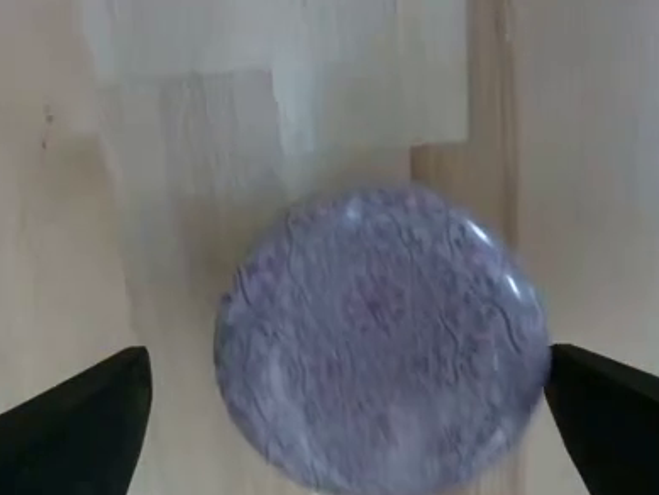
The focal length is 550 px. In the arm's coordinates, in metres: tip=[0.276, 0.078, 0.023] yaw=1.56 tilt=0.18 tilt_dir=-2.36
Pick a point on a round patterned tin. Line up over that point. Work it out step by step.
Round patterned tin: pixel (382, 339)
Spot straight below the gripper: (365, 378)
Gap right in the image ≈ 0.003 m
Gap up in the image ≈ 0.012 m
Image right, in the arm's axes = (cos(yaw), sin(yaw)) = (cos(1.56), sin(1.56)) = (0.011, 1.000)
Image up, in the arm's axes = (-sin(yaw), cos(yaw)) = (-1.000, 0.011)
Move = gap right × image right + gap up × image up = 0.003 × (0.011, 1.000) + 0.012 × (-1.000, 0.011) = (-0.012, 0.003) m
New position = tip + move = (0.276, 0.078) + (-0.012, 0.003) = (0.264, 0.081) m
Length of the move = √((-0.012)² + 0.003²) = 0.012 m
Already lined up (within 0.02 m)? 0.012 < 0.02, so yes
